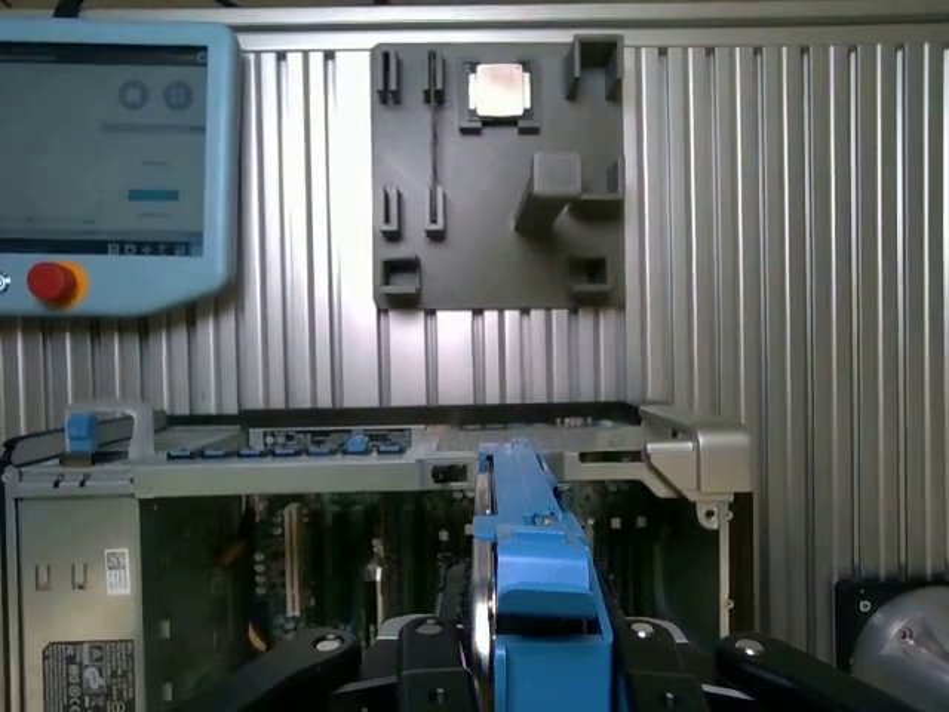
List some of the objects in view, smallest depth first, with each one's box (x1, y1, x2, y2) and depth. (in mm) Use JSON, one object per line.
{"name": "open computer chassis", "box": [4, 403, 752, 711], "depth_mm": 374}
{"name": "CPU processor chip", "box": [469, 64, 531, 120], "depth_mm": 461}
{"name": "round gray metal device", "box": [851, 586, 949, 712], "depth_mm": 463}

